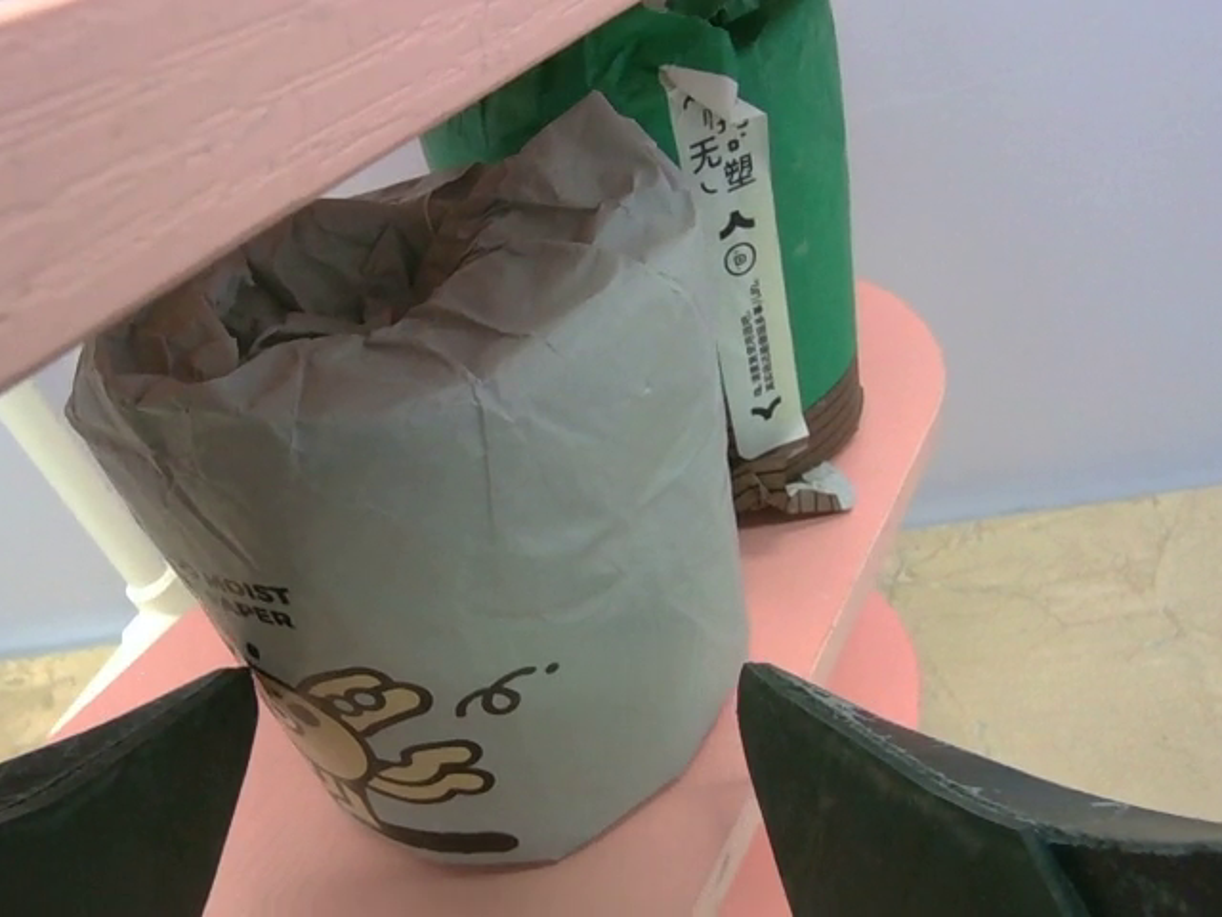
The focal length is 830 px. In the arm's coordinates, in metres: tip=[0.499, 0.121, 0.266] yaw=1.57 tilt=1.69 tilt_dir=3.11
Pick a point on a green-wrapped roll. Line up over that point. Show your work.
Green-wrapped roll: pixel (760, 42)
Spot straight below the gripper: (490, 673)
Gap right in the image ≈ 0.080 m
Gap up in the image ≈ 0.095 m
Image right, in the arm's axes = (cos(yaw), sin(yaw)) = (cos(1.57), sin(1.57)) = (0.001, 1.000)
Image up, in the arm's axes = (-sin(yaw), cos(yaw)) = (-1.000, 0.001)
Move = gap right × image right + gap up × image up = 0.080 × (0.001, 1.000) + 0.095 × (-1.000, 0.001) = (-0.095, 0.080) m
Target = tip + move = (0.499, 0.121) + (-0.095, 0.080) = (0.404, 0.201) m
Length of the move = √((-0.095)² + 0.080²) = 0.124 m
Lined up already (within 0.02 m)? 0.124 ≥ 0.02, so no
